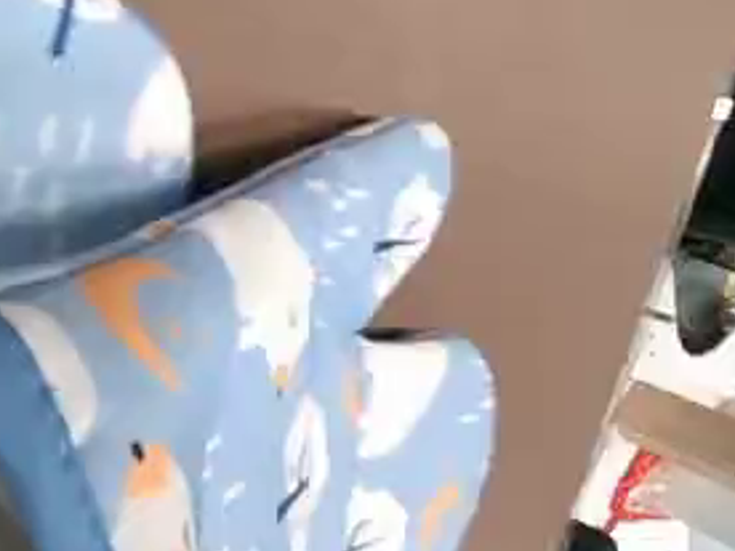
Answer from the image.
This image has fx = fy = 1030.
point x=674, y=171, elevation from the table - 0.0 centimeters
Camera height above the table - 19.6 centimeters
